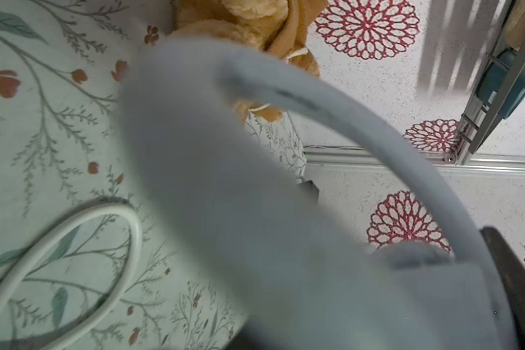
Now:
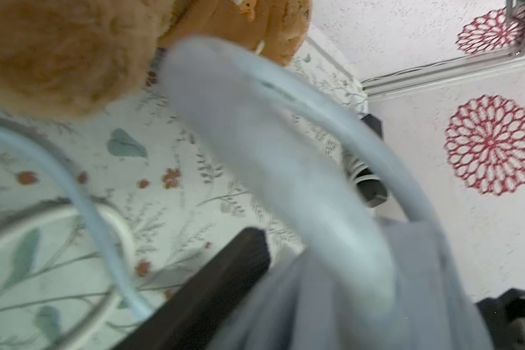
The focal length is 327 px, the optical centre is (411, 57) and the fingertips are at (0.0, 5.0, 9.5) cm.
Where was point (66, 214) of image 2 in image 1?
[107, 211]
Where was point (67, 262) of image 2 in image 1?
[86, 252]
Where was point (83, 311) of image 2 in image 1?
[80, 305]
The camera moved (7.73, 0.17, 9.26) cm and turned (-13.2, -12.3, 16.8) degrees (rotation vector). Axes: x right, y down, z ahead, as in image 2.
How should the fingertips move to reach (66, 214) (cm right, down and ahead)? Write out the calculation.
Same point in image 1: (107, 211)
Lens distortion: small
With the camera's turn undone = (107, 211) rotated by (13.2, 12.3, -16.8) degrees = (269, 167)
Disparity in x = 269 - 66 = 203 px
Pixels from centre = 269 - 411 = -142 px
Depth = (focal length × move right - pixels from centre × move ahead) / disparity = (327 × 7.73 - (-142) × 9.26) / 203 = (2527.71 - (-1314.92)) / 203 = 3842.63 / 203 = 18.9 cm
Right of the camera ≈ -20.0 cm
Down from the camera ≈ 8.6 cm
From the fingertips = (right, down, depth) - fingertips = (-20.0, 8.6, 18.9) - (0.0, 5.0, 9.5) = (-20.0, 3.6, 9.4) cm
Between the fingers? no
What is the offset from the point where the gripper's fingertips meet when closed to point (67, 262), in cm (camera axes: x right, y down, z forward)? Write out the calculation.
Same point in image 1: (86, 252)
Lens distortion: small
With the camera's turn undone = (86, 252) rotated by (13.2, 12.3, -16.8) degrees = (268, 197)
Disparity in x = 268 - 67 = 201 px
Pixels from centre = 268 - 411 = -143 px
Depth = (focal length × move right - pixels from centre × move ahead) / disparity = (327 × 7.73 - (-143) × 9.26) / 201 = (2527.71 - (-1324.18)) / 201 = 3851.89 / 201 = 19.2 cm
Right of the camera ≈ -20.2 cm
Down from the camera ≈ 11.4 cm
From the fingertips = (right, down, depth) - fingertips = (-20.2, 11.4, 19.2) - (0.0, 5.0, 9.5) = (-20.2, 6.4, 9.7) cm
Between the fingers? no
